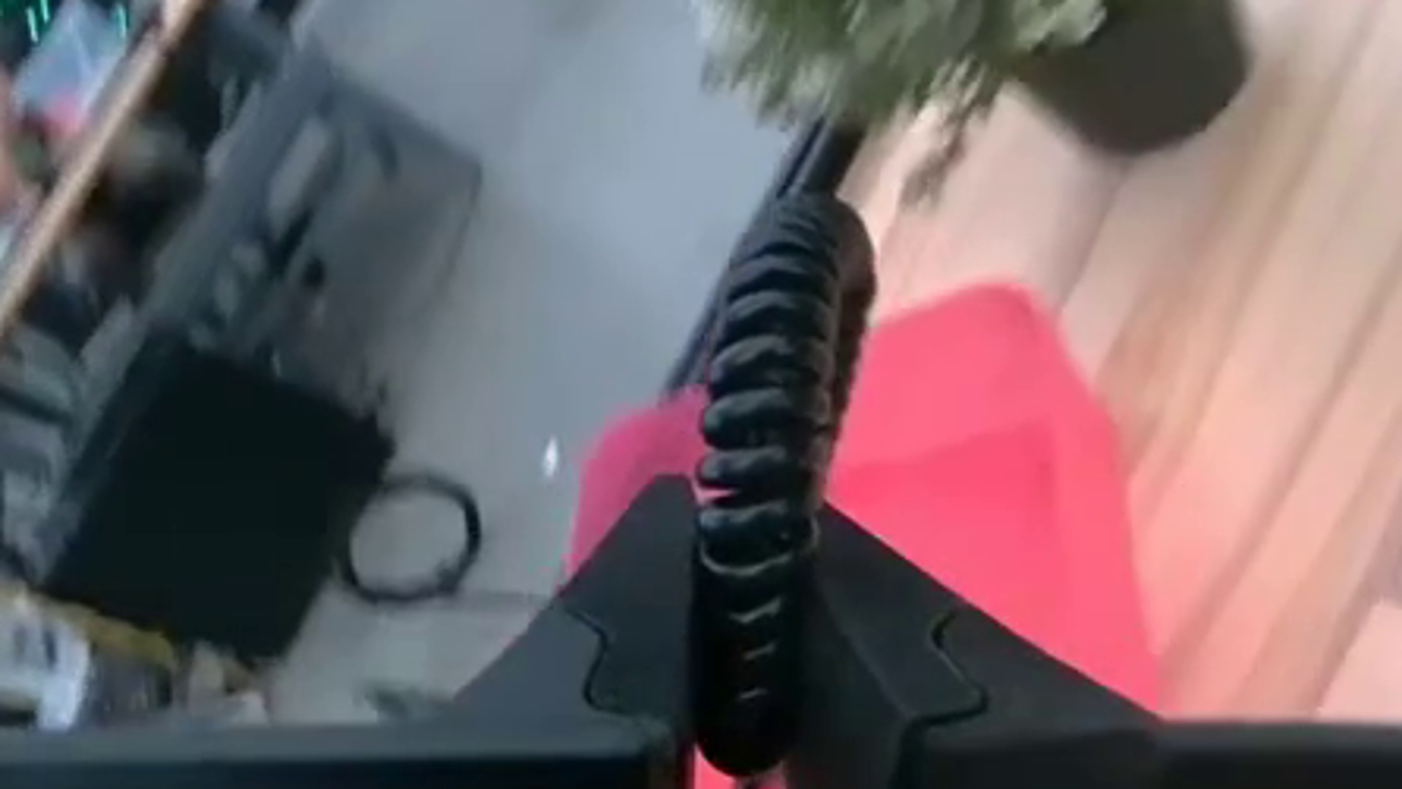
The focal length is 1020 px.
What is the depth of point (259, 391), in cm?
233.5
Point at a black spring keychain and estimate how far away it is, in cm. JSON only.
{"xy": [762, 479], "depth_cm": 8.3}
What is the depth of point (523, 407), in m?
2.18
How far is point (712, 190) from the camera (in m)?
2.05
